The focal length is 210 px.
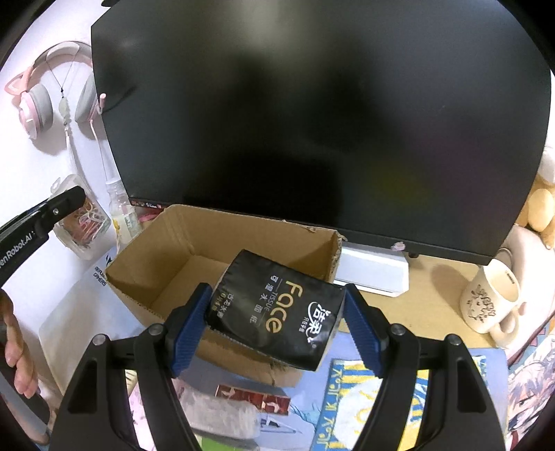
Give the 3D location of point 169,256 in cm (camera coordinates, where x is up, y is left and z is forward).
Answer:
(-3.9, 16.0, 29.1)

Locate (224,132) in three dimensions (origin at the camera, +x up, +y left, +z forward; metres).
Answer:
(0.103, 0.054, 0.202)

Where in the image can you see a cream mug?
[493, 298]

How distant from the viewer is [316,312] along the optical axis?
9.9cm

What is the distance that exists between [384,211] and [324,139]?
0.098m

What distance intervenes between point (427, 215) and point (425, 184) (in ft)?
0.127

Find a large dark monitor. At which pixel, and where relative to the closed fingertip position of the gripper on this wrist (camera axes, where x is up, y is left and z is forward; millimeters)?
(312, 121), offset (134, -32, 43)

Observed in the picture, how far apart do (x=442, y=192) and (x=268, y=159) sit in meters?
0.187

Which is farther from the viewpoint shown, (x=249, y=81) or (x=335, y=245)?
(x=335, y=245)

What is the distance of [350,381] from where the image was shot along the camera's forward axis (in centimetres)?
18.3

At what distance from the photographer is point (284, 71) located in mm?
146

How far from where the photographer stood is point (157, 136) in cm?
22.6

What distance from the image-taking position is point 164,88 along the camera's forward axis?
0.179 meters

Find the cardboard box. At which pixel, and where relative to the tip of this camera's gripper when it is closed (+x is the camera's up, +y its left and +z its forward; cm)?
(167, 243), offset (1.8, 16.1, 15.5)

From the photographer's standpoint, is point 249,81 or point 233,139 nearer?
point 249,81

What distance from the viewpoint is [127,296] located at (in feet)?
0.498

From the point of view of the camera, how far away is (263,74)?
0.152 metres

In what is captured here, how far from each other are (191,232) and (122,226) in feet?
0.552

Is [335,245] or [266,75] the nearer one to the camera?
[266,75]

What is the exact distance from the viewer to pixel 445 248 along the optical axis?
0.204m
